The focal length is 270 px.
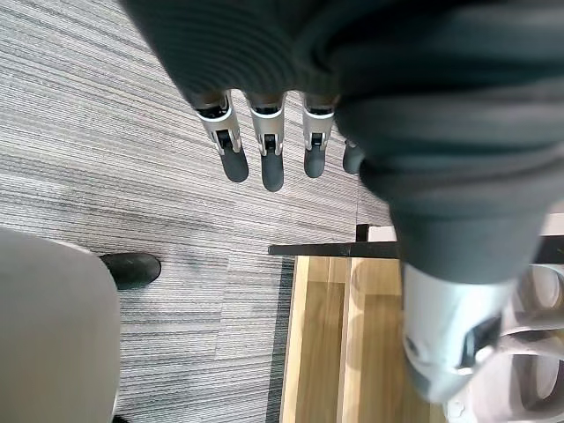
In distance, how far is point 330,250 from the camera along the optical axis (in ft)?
1.497

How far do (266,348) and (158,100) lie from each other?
0.608m

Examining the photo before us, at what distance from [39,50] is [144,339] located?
0.559 meters

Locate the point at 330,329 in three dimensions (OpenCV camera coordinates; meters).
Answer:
(0.093, 0.250, 0.604)

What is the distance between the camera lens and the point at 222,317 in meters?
0.596

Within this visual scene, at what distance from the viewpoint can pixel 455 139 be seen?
0.155 ft

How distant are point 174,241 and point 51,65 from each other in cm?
38.0

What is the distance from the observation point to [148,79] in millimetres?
555

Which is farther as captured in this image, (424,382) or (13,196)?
(13,196)

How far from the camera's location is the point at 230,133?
0.424ft

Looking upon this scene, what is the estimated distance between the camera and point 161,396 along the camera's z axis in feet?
1.713

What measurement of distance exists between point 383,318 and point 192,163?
0.493 metres

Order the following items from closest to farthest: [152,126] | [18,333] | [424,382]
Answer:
[424,382], [18,333], [152,126]

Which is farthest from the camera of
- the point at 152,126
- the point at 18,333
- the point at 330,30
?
the point at 152,126

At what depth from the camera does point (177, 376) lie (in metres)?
0.540

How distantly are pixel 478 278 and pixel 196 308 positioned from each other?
0.589 meters

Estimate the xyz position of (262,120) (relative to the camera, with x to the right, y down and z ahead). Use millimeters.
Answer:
(-13, -45, 121)

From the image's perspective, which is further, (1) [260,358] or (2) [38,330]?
(1) [260,358]

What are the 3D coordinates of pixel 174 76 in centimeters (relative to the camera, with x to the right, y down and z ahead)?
(-3.3, -4.0, 7.5)

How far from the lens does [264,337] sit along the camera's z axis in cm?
64.3

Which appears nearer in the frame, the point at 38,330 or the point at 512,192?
the point at 512,192

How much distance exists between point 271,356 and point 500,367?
0.490 meters

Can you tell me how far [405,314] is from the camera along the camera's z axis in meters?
0.083
